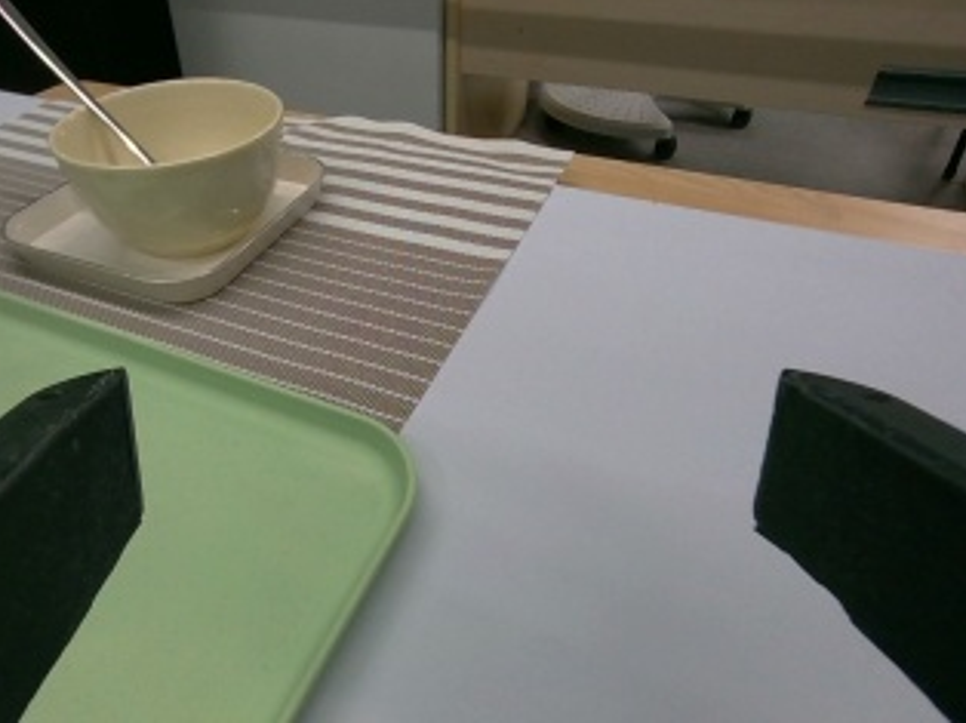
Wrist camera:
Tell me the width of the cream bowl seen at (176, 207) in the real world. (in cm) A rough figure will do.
around 10 cm

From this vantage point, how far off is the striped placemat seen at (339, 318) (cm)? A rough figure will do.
around 32 cm

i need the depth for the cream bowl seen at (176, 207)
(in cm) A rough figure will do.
around 33 cm

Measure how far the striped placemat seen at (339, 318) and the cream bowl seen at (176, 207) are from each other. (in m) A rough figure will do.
around 0.10 m

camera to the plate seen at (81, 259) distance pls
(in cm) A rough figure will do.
around 35 cm

